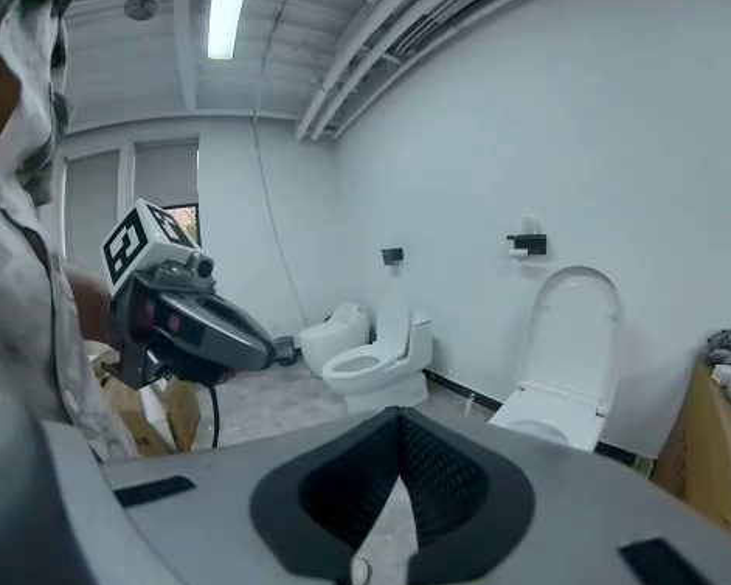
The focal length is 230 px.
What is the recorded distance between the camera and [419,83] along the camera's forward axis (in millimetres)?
1407

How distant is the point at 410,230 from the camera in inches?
71.48

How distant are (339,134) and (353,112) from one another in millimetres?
416

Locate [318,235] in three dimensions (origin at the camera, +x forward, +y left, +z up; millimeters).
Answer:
(2780, 561, 682)

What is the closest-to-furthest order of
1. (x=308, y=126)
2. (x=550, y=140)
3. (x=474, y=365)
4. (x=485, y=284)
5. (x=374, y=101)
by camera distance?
(x=550, y=140) → (x=485, y=284) → (x=474, y=365) → (x=374, y=101) → (x=308, y=126)

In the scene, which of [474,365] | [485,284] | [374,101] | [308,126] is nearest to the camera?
[485,284]

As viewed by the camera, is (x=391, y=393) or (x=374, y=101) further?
(x=374, y=101)

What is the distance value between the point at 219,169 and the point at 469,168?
2.473 meters

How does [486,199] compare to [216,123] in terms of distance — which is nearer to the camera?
[486,199]

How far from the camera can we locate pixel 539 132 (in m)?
0.840

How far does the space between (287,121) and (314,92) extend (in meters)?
0.587

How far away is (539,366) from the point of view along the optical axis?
2.693 feet

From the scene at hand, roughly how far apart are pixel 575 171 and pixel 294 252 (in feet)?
8.586

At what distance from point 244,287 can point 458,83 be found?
267.2cm

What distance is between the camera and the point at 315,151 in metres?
2.631

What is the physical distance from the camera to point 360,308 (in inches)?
90.42

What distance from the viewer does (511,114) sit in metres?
0.931

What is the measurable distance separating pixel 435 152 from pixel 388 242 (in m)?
0.871

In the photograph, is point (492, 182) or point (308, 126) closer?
point (492, 182)

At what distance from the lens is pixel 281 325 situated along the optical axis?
2730mm

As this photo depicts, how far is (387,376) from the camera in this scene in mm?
1431

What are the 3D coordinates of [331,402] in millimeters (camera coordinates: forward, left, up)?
(1781, 286, -872)

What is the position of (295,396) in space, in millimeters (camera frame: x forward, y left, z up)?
(1923, 616, -887)
